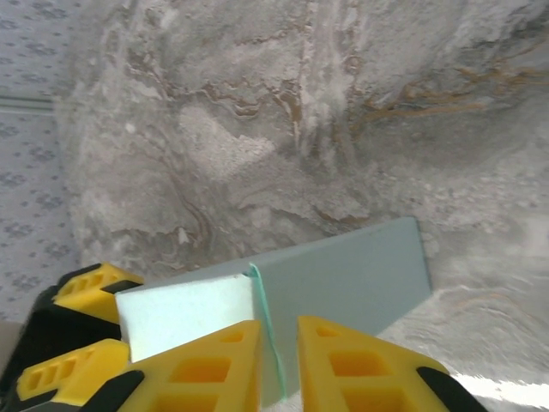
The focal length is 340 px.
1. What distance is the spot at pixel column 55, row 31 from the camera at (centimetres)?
59.9 cm
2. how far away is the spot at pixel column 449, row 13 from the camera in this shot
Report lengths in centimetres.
14.6 cm
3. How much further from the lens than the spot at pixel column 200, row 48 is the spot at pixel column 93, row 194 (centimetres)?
30.2 cm
